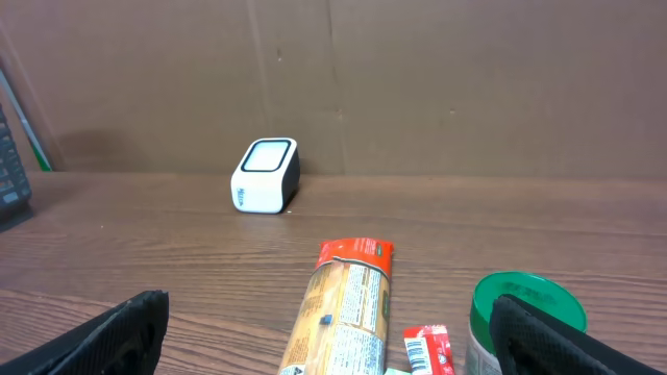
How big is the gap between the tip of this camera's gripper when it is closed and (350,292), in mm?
227

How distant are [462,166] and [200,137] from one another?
0.529m

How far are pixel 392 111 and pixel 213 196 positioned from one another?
0.359 metres

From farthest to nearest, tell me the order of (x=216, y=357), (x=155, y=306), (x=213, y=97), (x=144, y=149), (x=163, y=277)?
(x=144, y=149)
(x=213, y=97)
(x=163, y=277)
(x=216, y=357)
(x=155, y=306)

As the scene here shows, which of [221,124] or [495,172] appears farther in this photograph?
[221,124]

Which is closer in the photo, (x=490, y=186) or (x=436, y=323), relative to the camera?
(x=436, y=323)

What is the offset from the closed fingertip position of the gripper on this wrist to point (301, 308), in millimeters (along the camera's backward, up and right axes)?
(-224, -81, -27)

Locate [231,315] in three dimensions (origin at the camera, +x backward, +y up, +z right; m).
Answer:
(-0.350, -0.134, -0.102)

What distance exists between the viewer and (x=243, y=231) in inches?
19.76

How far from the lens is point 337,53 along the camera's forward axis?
0.565 m

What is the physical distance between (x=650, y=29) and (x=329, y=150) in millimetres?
487

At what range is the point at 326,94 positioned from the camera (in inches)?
23.64

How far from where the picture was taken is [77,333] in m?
0.068

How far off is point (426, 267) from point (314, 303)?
0.483 feet

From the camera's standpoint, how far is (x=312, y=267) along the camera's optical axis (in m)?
0.408

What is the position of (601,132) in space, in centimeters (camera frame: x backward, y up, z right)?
(-50.5, 8.0, 40.9)

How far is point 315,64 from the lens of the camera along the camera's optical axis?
58.2 centimetres

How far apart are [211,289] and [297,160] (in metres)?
0.266

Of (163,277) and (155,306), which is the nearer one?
(155,306)

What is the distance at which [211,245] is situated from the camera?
475 millimetres

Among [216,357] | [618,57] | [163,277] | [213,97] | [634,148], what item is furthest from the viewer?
[213,97]

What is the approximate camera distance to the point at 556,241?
40.5 cm

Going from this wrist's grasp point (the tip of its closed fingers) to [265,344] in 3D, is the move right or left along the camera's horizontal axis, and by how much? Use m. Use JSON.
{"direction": "left", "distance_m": 0.059}

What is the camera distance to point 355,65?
1.848ft

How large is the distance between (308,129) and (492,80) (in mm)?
321

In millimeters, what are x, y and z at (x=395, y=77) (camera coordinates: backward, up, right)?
(-555, 178, 107)

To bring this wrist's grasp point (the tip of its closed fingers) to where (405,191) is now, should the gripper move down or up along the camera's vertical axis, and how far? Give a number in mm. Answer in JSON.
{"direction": "up", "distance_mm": 26}
